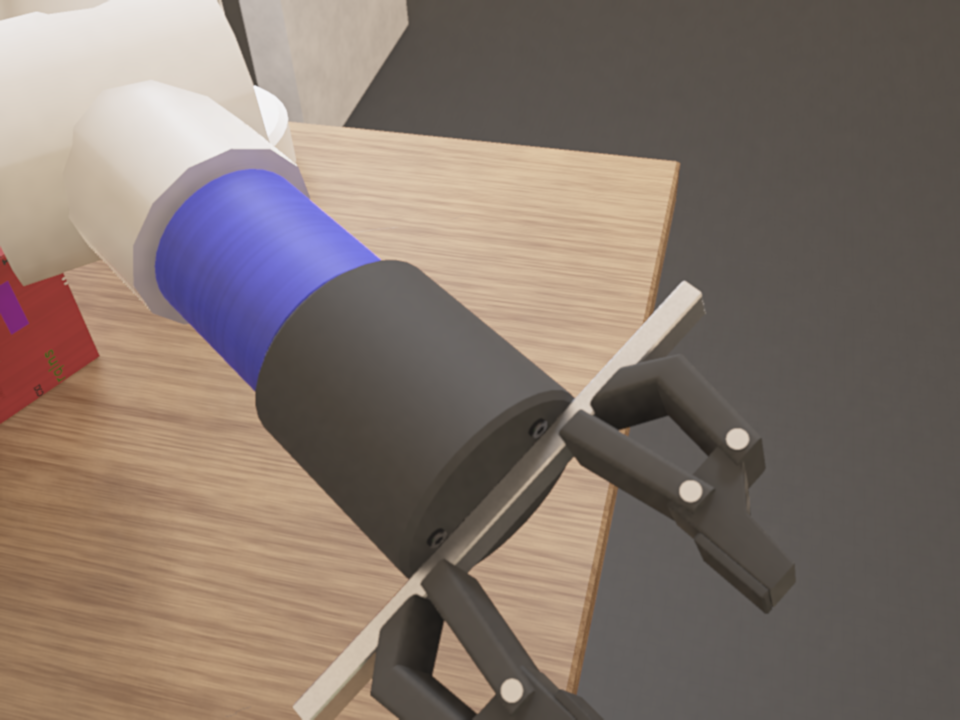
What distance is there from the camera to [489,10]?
2221 millimetres

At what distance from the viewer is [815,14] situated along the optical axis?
7.014 ft

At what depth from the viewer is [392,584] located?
37.7 centimetres

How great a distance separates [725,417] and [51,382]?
346 mm

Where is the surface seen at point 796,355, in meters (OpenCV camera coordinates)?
(0.449, -0.006, 1.420)

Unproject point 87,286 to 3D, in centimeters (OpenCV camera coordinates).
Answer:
(-20.0, -3.8, 51.1)

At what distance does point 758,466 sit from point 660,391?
28 millimetres

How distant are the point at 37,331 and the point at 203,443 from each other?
8.9cm

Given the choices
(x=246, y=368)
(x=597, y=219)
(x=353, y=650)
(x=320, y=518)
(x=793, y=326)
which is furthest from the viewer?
(x=793, y=326)

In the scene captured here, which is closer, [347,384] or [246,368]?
[347,384]

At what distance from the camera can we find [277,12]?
1.589 metres

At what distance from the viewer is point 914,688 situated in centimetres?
106.2

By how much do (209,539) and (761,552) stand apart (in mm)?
254

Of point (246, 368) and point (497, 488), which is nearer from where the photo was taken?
point (497, 488)

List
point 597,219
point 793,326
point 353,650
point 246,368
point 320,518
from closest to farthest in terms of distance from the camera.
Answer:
point 353,650 < point 246,368 < point 320,518 < point 597,219 < point 793,326

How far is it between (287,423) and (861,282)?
4.705 feet

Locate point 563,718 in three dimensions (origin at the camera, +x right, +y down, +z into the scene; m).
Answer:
(0.017, 0.073, 0.204)

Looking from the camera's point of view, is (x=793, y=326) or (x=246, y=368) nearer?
(x=246, y=368)

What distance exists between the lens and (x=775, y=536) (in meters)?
1.206

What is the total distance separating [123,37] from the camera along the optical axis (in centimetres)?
29.5

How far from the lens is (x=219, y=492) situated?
41.2 cm

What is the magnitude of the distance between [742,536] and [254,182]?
15.9cm

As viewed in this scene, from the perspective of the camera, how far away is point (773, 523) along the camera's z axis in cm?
121.9
